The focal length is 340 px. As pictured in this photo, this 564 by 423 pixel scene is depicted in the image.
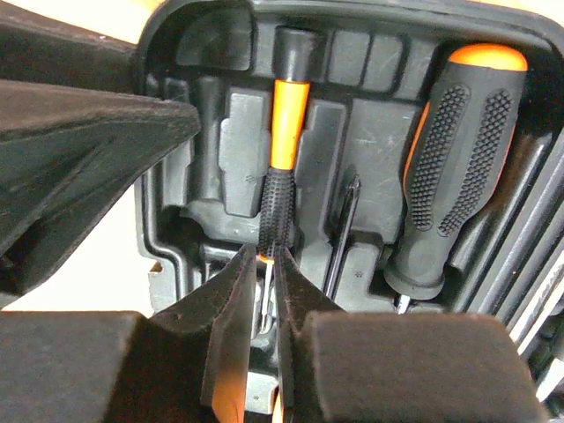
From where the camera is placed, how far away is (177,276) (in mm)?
159

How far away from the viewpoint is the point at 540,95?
0.107 meters

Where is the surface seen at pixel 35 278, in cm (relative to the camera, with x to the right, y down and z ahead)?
(-7.2, 2.1, 10.0)

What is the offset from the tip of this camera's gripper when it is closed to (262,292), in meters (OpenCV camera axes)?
(-0.002, 0.021, 0.018)

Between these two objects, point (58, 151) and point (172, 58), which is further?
point (172, 58)

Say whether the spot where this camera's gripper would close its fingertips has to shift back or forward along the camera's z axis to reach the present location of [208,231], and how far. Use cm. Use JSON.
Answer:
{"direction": "forward", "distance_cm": 2.2}

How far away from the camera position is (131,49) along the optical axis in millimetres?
111

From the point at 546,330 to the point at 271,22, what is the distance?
0.190m

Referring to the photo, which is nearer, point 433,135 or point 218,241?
point 433,135

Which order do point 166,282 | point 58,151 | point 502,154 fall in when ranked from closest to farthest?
point 58,151 → point 502,154 → point 166,282

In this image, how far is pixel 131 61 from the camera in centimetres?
11.2

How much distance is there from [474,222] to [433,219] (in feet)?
0.065

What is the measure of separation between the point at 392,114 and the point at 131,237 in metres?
0.148

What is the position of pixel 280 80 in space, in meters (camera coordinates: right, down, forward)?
(0.000, -0.044, 0.117)

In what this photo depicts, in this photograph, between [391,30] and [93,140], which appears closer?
[93,140]

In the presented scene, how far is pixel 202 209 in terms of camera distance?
0.545 feet

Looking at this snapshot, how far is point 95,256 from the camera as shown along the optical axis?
0.200m

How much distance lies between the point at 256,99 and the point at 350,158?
4.3 cm

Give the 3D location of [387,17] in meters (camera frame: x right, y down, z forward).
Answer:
(0.032, -0.057, 0.101)

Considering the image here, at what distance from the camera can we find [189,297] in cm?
8.9

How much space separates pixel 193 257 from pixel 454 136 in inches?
4.71

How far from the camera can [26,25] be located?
8.3cm

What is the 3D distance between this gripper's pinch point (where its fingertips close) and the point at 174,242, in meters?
0.042

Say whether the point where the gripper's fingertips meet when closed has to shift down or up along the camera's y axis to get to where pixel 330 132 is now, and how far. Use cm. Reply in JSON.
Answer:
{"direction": "up", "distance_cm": 4.7}

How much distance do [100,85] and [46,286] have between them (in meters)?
0.170

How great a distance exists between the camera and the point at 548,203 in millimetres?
119

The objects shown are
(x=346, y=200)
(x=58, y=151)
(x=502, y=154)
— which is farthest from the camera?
(x=346, y=200)
